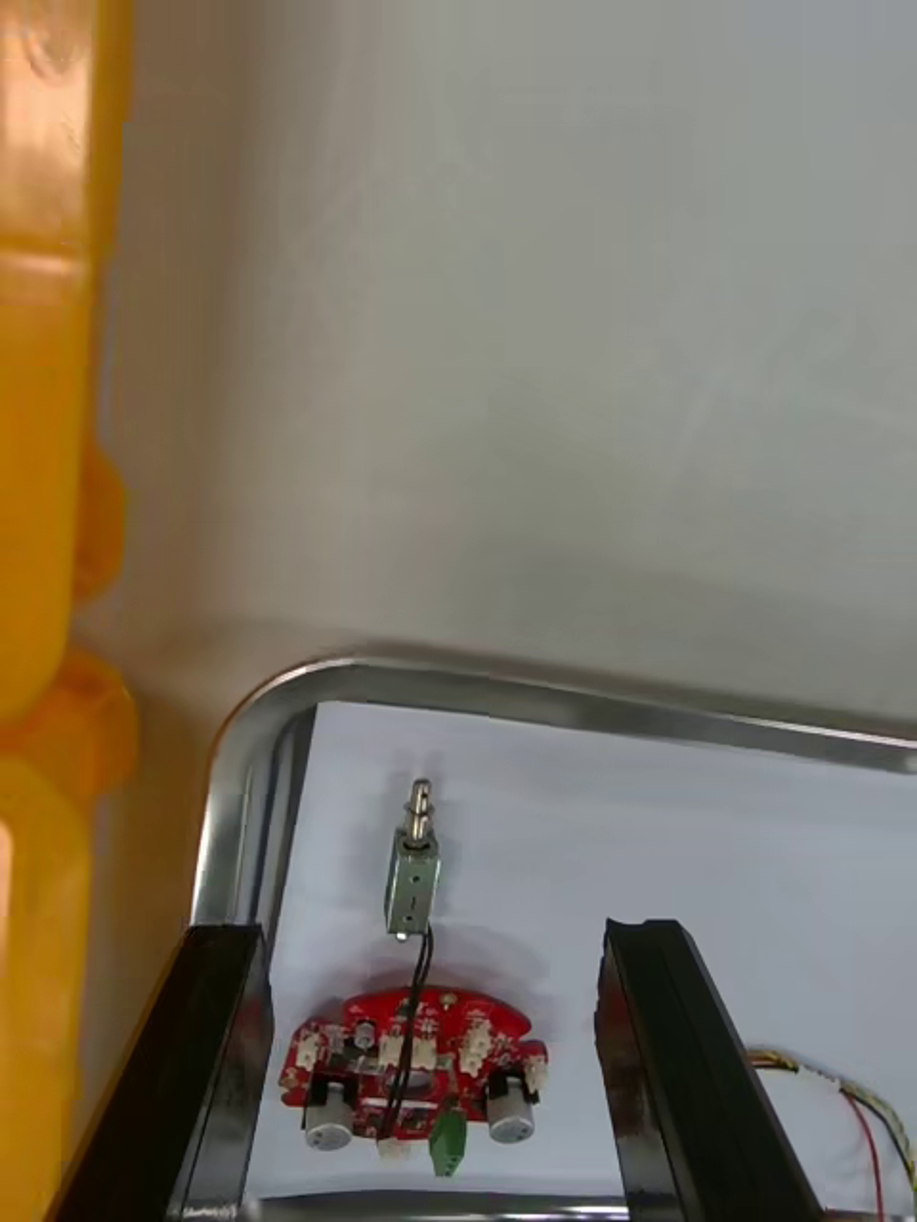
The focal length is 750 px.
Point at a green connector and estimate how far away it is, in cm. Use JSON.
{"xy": [447, 1142], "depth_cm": 26.9}
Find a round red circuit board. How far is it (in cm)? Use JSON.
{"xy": [453, 1051], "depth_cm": 25.7}
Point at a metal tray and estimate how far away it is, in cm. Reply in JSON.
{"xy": [258, 766], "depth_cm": 19.9}
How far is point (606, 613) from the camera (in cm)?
22.7
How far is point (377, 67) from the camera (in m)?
0.175
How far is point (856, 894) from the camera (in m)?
0.274
